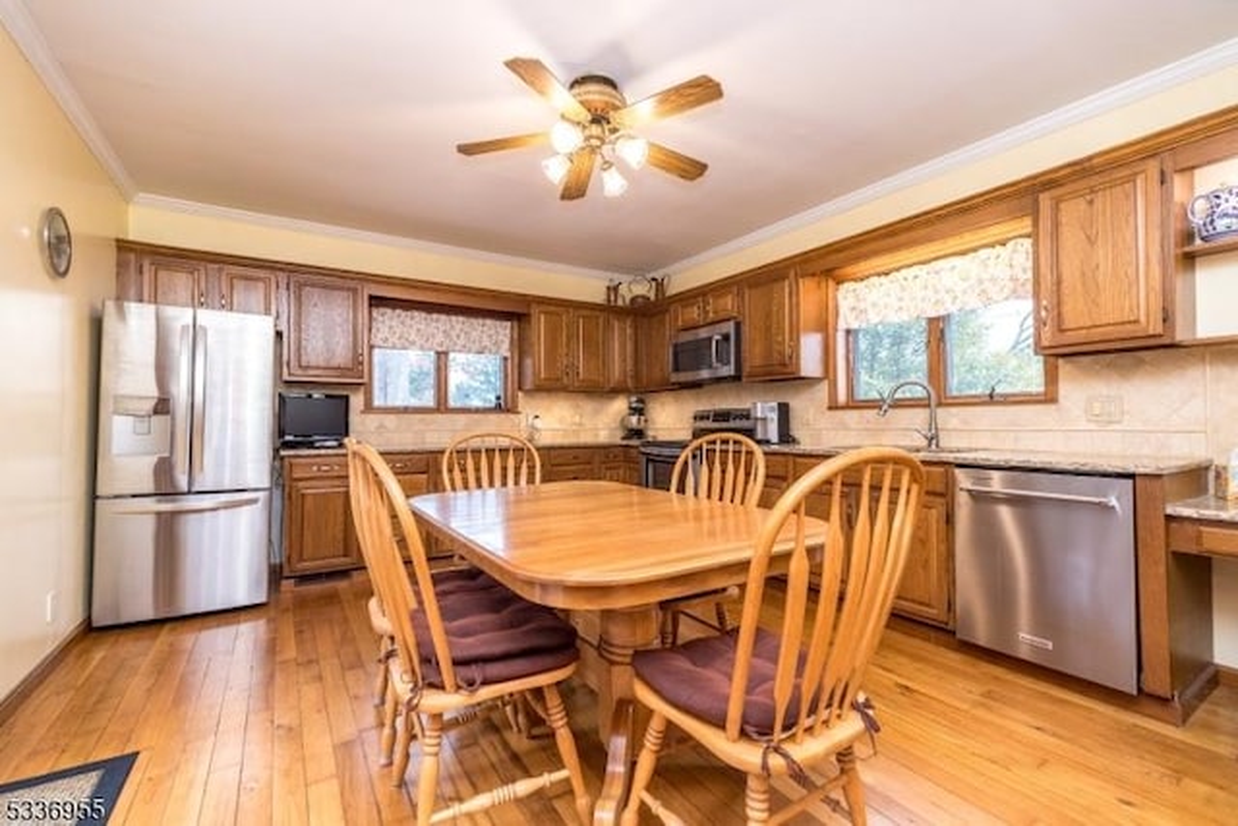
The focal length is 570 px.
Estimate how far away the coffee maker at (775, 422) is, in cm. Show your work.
Opposite edges: (772, 401), (772, 444)
Physical span ≈ 29.1 cm
Span in pixels = 444 - 401 = 43 px
Distance from the camera = focal length · physical span / span in pixels = 570 · 29.1 / 43 = 385.7 cm
